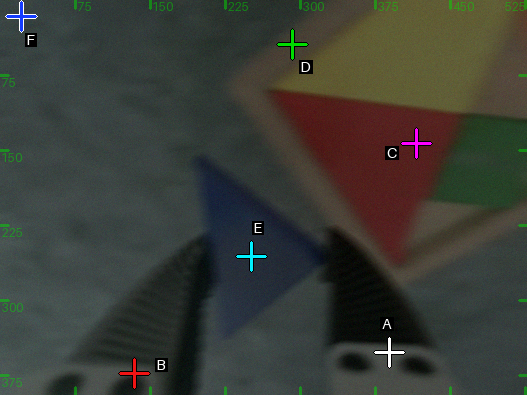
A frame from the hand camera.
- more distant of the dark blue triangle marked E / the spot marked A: dark blue triangle marked E
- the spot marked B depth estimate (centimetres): 7
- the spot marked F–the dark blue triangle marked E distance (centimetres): 11
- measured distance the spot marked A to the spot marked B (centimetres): 5
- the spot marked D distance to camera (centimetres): 12
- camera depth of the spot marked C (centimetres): 14
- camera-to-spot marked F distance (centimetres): 13
